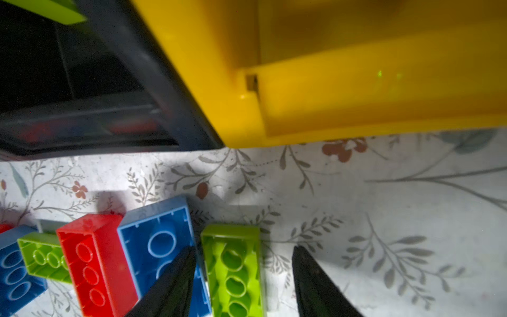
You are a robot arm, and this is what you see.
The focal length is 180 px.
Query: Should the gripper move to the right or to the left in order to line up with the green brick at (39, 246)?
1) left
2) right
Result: 1)
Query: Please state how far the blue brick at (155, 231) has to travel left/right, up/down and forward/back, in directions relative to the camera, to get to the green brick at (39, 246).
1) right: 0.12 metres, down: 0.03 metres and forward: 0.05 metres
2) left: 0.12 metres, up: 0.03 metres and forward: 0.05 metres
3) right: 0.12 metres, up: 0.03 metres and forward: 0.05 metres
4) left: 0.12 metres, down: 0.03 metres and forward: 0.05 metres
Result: 4)
